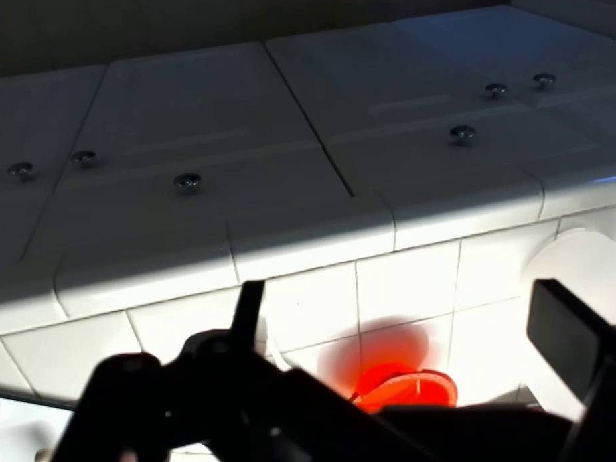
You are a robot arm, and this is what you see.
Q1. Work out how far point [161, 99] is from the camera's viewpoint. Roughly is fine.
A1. 87 cm

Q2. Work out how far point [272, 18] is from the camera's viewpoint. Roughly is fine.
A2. 122 cm

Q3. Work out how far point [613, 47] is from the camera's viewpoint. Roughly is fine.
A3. 85 cm

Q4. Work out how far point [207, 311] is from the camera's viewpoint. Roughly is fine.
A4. 48 cm

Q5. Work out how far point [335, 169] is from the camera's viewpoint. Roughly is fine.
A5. 58 cm

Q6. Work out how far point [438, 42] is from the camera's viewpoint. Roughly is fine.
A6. 99 cm

